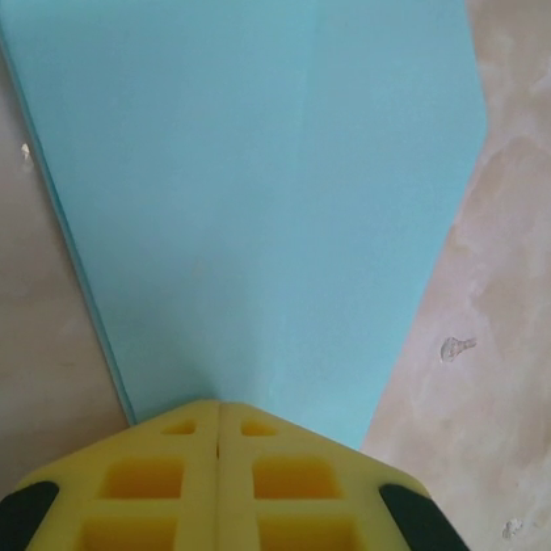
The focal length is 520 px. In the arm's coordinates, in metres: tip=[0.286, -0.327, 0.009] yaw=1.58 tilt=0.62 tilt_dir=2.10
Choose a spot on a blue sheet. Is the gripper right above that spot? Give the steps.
Blue sheet: pixel (251, 95)
Where the gripper would land: (214, 425)
Offset right in the picture ≈ 0.009 m
Offset up in the picture ≈ 0.060 m
Picture right, in the arm's axes = (cos(yaw), sin(yaw)) = (cos(1.58), sin(1.58)) = (-0.009, 1.000)
Picture up, in the arm's axes = (-sin(yaw), cos(yaw)) = (-1.000, -0.009)
Move = offset right · picture right + offset up · picture up = 0.009 · (-0.009, 1.000) + 0.060 · (-1.000, -0.009) = (-0.060, 0.008) m
Goal = tip + move = (0.286, -0.327) + (-0.060, 0.008) = (0.226, -0.319) m
Distance to move = √((-0.060)² + 0.008²) = 0.061 m
Lined up (within 0.02 m)? 0.061 ≥ 0.02, so no
